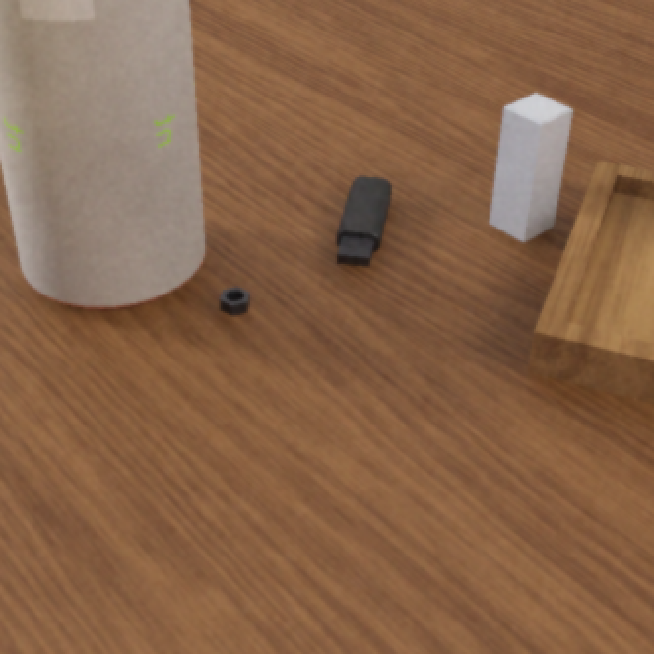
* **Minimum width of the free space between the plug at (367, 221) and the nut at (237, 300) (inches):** 1.5
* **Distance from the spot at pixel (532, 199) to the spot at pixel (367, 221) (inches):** 2.4
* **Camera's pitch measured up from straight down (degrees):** 51
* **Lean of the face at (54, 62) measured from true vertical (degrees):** 0
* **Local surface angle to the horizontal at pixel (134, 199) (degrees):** 90
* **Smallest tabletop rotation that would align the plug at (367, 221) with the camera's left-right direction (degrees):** 81
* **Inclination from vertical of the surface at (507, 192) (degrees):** 0
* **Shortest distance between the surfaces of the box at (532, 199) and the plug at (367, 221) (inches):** 1.6
